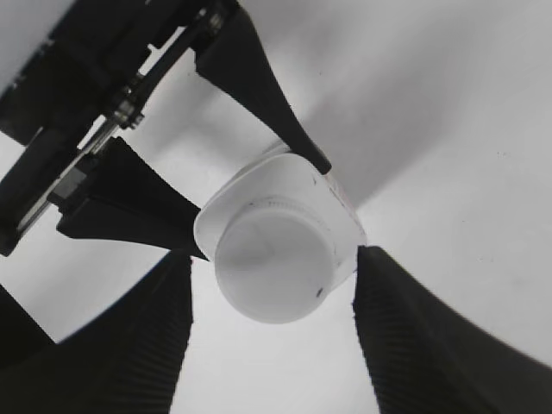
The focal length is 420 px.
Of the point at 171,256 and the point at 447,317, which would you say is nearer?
the point at 447,317

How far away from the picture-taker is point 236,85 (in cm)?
13.6

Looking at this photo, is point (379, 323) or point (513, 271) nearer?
point (379, 323)

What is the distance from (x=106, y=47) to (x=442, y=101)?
0.572 feet

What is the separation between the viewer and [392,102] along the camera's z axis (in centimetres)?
22.9

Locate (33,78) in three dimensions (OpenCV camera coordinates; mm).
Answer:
(-62, -29, 108)

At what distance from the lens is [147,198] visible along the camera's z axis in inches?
6.44

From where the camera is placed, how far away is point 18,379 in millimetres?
64

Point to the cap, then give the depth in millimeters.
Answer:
(274, 267), 129 millimeters

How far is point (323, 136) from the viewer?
0.780 feet

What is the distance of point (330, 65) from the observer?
0.231 metres

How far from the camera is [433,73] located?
0.735ft

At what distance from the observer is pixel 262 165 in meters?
0.153

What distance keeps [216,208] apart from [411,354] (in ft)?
0.312

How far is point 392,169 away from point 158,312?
6.84 inches

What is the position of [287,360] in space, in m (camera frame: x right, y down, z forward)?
(0.006, 0.104, 0.263)

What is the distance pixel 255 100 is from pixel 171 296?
7.1 centimetres

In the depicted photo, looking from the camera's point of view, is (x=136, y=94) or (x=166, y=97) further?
(x=166, y=97)
